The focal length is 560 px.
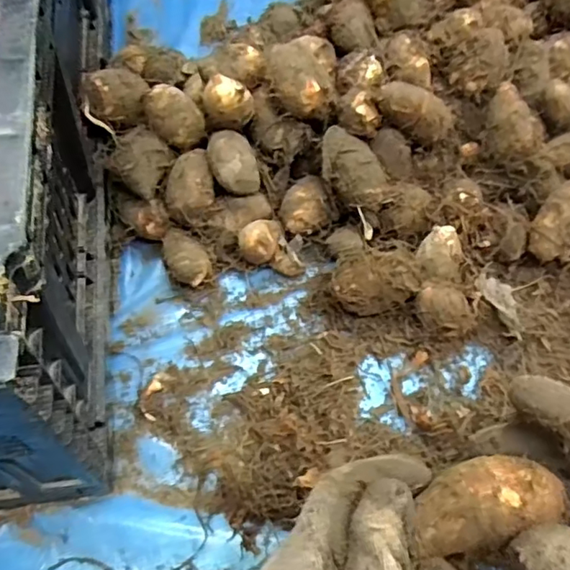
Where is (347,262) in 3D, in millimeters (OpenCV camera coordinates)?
(42, -15, 379)

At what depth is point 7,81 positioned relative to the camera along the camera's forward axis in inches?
7.92

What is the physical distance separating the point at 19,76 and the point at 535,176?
13.33 inches

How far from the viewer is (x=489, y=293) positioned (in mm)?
390

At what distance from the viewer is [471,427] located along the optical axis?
0.358 metres

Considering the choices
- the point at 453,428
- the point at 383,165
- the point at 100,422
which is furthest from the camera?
the point at 383,165

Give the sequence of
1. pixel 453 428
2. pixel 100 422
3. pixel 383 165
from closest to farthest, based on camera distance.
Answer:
pixel 100 422 → pixel 453 428 → pixel 383 165

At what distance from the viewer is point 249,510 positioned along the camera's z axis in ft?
1.104

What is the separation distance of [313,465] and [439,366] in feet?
0.375

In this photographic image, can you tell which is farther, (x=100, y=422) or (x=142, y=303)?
(x=142, y=303)

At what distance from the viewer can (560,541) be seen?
0.226 metres

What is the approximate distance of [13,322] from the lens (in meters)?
0.173

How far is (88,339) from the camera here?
0.339 m

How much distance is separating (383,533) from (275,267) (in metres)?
0.221

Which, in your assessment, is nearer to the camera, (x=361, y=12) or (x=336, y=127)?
(x=336, y=127)

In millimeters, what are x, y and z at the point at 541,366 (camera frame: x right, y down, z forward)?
(175, 56, 380)

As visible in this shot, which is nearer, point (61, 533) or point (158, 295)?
point (61, 533)

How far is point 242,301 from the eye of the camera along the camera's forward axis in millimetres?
408

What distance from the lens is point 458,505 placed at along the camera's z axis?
23.9cm

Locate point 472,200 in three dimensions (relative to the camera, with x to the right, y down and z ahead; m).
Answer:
(0.136, -0.061, 0.404)

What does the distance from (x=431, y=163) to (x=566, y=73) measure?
0.515 ft

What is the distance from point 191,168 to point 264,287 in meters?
0.101
